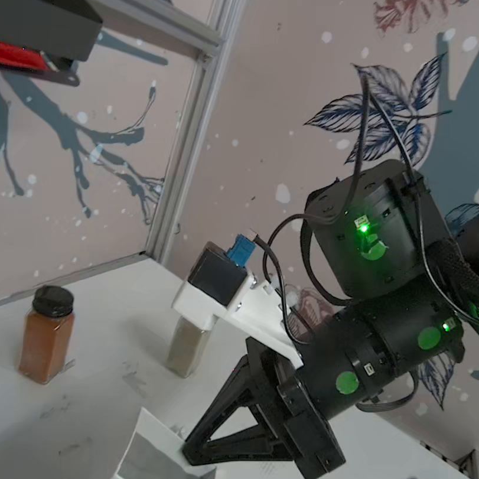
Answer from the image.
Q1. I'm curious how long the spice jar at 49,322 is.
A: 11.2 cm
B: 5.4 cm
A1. A: 11.2 cm

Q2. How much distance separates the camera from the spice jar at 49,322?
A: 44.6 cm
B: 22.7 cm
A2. A: 44.6 cm

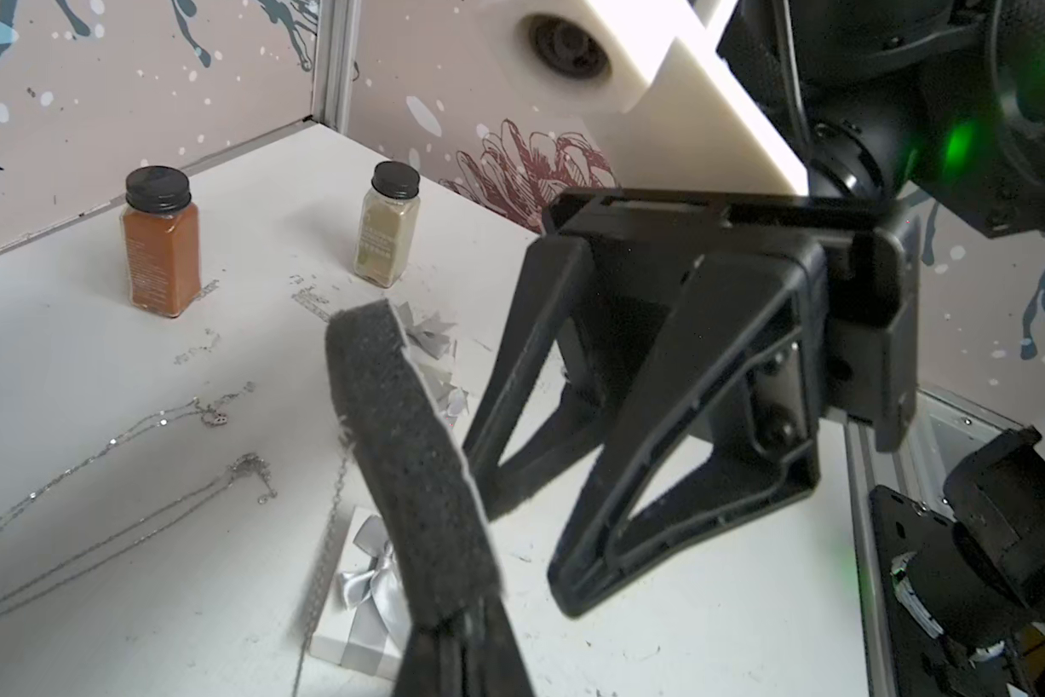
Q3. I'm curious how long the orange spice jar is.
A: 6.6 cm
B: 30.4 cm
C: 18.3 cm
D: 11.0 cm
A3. D: 11.0 cm

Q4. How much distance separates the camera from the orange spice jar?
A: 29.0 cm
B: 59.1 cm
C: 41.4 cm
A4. C: 41.4 cm

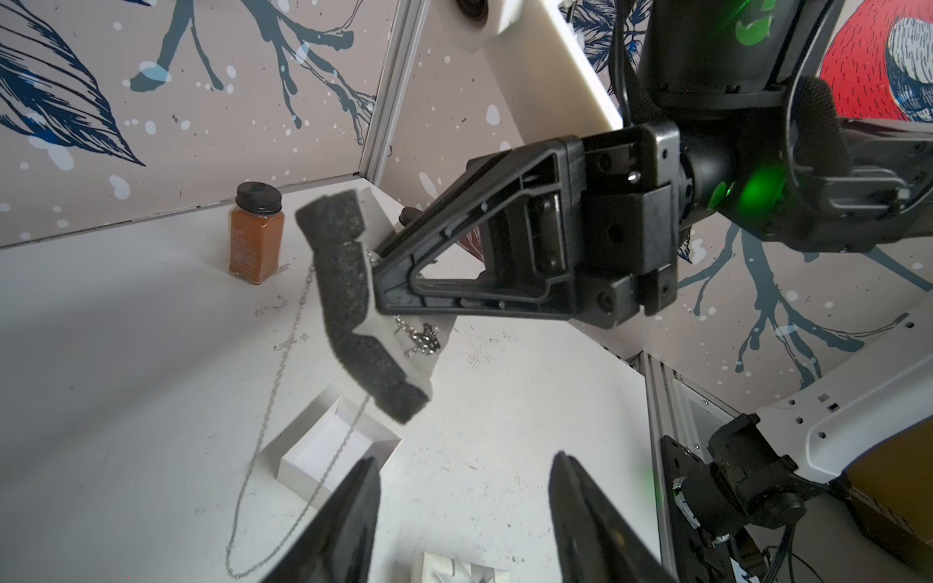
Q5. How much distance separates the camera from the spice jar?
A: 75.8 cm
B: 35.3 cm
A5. B: 35.3 cm

